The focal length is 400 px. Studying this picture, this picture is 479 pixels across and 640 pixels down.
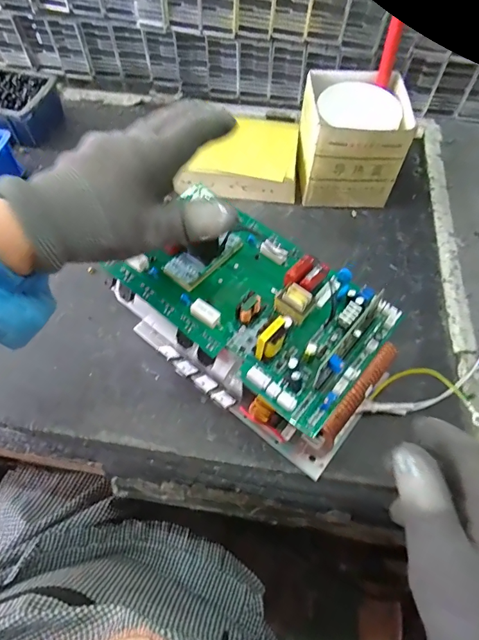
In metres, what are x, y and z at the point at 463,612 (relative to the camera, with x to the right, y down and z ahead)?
(0.111, 0.144, 0.201)

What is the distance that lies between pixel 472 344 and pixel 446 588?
27.4cm

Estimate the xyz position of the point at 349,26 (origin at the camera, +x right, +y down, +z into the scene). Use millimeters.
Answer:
(147, -393, 538)

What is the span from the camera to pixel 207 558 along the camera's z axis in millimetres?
468

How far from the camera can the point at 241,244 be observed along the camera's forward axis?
0.350 meters

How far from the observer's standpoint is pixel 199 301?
30.8 centimetres

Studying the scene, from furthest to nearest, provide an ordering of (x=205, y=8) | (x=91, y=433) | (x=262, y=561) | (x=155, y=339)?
(x=262, y=561) → (x=205, y=8) → (x=155, y=339) → (x=91, y=433)

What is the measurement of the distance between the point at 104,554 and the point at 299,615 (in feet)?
2.440

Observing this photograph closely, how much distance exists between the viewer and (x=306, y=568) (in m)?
1.004

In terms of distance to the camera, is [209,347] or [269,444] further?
[269,444]

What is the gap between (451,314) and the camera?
0.438 meters

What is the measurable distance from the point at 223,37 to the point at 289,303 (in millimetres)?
483

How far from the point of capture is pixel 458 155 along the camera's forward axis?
0.591 metres

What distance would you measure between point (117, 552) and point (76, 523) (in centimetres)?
6.1

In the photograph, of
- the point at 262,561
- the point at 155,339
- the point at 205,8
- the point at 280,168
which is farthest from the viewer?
the point at 262,561

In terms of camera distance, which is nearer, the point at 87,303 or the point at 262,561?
the point at 87,303

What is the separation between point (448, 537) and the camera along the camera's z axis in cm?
20.9

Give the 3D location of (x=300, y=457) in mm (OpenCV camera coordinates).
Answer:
(53, 119, 352)

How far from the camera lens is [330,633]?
947 millimetres

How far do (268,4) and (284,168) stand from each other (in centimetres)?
24.6

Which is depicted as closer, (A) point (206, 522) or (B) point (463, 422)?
(B) point (463, 422)

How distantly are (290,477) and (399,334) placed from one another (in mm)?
189

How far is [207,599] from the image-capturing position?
0.444 m
